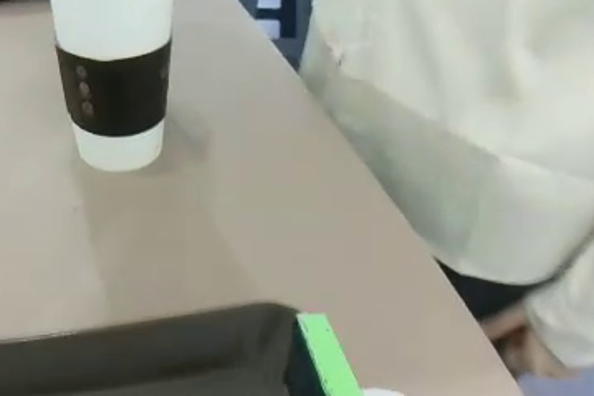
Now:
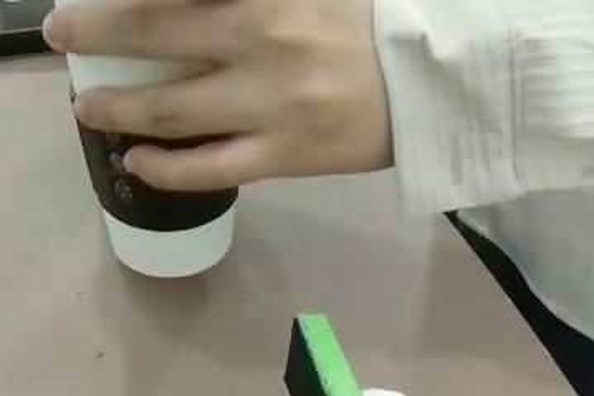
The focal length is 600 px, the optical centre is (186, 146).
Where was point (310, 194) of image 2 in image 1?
[226, 106]
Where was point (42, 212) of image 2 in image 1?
[24, 119]
